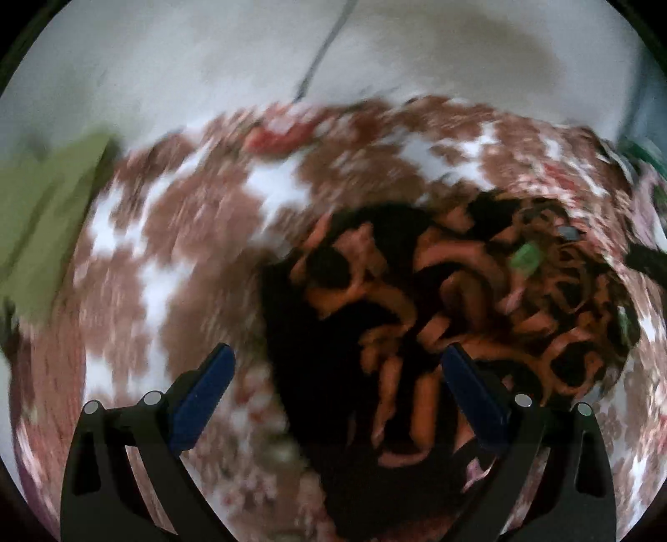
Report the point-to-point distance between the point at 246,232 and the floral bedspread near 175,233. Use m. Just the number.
0.118

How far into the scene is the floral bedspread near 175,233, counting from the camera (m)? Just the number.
0.321

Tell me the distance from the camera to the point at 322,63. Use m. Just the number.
0.379

